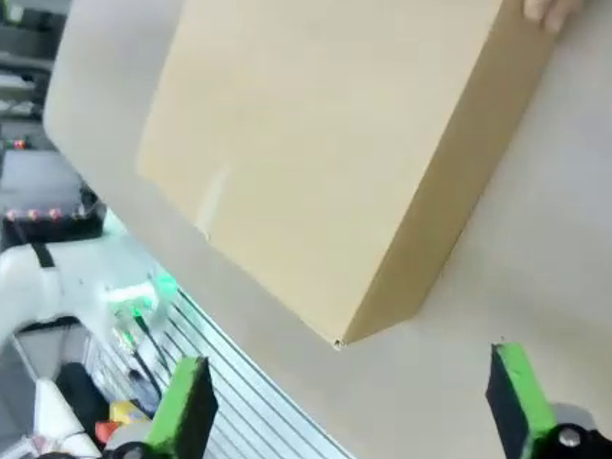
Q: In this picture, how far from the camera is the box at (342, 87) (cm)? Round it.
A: 30
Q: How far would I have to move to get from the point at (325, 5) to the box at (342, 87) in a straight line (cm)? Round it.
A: 6
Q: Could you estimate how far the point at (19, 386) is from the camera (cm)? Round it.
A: 398
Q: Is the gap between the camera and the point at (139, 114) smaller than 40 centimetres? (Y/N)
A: N.
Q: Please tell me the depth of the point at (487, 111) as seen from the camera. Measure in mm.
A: 285
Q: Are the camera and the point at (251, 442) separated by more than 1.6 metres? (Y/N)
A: N.
